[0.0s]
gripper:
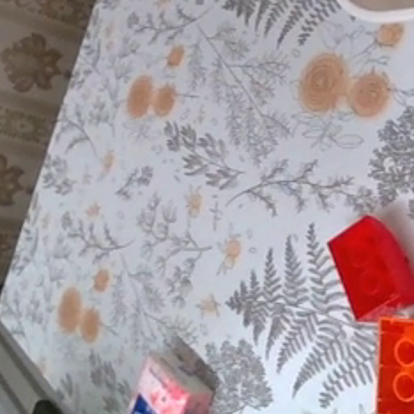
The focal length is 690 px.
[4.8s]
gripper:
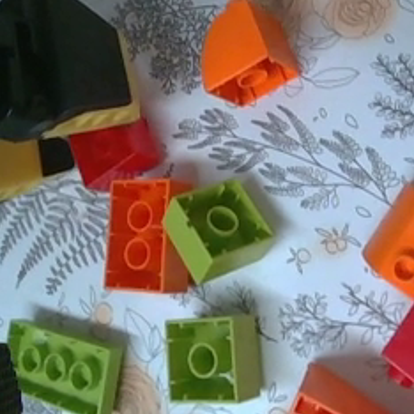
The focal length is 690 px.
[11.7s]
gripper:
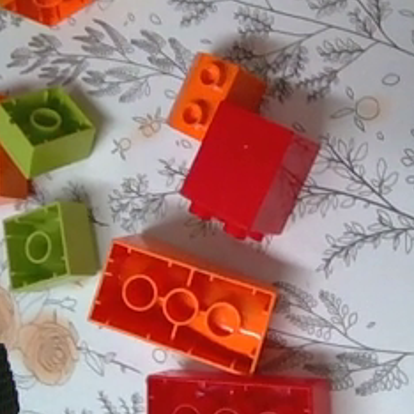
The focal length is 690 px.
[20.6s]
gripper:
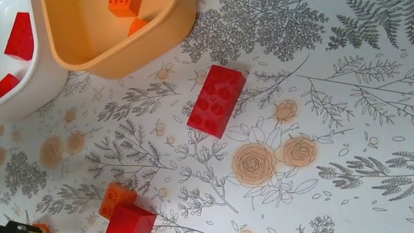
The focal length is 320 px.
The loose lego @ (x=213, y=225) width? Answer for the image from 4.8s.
38 mm
